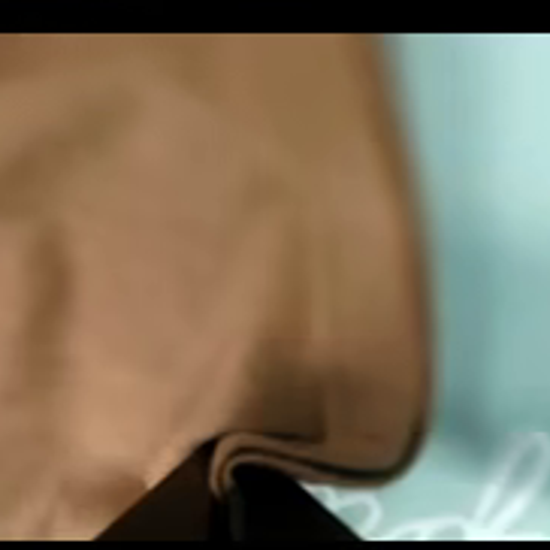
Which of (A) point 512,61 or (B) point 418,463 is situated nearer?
(A) point 512,61

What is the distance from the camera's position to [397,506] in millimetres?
164

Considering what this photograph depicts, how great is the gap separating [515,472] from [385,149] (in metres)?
0.07

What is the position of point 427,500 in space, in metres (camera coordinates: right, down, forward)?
(0.035, 0.052, 0.159)

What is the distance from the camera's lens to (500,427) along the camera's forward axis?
0.14m

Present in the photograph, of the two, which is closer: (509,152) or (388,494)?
(509,152)

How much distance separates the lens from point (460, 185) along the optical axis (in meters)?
0.12

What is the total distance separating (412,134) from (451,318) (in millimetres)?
37

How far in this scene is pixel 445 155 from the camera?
124 millimetres

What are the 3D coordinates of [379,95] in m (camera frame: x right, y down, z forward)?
(0.018, -0.031, 0.125)

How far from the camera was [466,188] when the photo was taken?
0.12 metres

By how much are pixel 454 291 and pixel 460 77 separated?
0.04 metres

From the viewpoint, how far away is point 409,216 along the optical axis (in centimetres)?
13.2

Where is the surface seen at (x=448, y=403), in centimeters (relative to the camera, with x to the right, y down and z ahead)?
(3.6, 2.7, 14.6)

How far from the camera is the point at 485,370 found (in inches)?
5.47

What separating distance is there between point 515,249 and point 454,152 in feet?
0.07

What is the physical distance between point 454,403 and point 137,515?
0.07 metres

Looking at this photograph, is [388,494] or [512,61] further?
[388,494]

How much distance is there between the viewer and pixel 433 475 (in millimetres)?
156

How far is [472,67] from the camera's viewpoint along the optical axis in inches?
4.55
